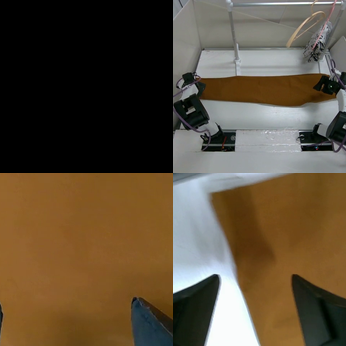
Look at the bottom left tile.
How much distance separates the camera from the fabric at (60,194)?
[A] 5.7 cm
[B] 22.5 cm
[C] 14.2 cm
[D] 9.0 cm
B
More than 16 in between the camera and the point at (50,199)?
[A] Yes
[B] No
B
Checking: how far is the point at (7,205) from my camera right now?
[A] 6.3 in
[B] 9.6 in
B
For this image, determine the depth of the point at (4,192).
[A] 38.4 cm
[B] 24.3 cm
B
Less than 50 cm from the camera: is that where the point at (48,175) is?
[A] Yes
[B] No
A
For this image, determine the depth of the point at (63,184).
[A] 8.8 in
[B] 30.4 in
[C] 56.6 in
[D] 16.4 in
A
